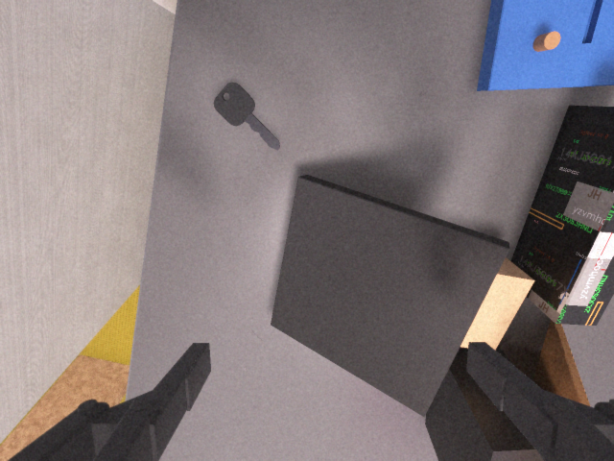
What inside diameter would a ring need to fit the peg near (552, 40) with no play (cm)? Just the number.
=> 0.7
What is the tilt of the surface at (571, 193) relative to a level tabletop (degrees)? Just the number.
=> 90
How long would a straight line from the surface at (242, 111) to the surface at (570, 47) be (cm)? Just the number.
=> 16.3
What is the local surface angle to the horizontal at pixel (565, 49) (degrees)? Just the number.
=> 0
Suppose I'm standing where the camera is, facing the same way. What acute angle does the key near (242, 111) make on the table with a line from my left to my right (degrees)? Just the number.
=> 45
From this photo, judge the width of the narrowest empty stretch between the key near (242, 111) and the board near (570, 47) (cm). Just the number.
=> 10.9
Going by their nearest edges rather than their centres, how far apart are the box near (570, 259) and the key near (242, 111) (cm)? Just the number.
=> 15.5
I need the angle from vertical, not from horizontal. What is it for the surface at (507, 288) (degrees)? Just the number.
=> 90
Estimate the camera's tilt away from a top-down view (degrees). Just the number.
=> 23
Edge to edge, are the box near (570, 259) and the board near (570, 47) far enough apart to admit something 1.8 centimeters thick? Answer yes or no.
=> no
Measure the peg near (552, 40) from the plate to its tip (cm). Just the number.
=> 0.8
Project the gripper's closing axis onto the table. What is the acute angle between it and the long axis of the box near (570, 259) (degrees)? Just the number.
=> 85
